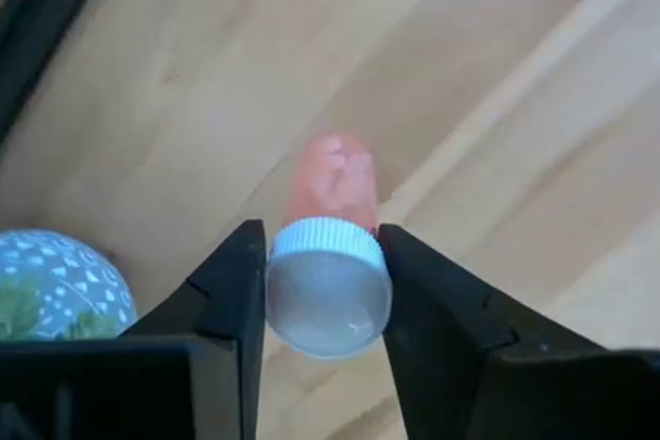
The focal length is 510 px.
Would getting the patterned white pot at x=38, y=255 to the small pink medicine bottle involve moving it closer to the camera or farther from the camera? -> closer
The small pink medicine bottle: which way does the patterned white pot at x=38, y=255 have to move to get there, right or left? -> right
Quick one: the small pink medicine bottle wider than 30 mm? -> Nope
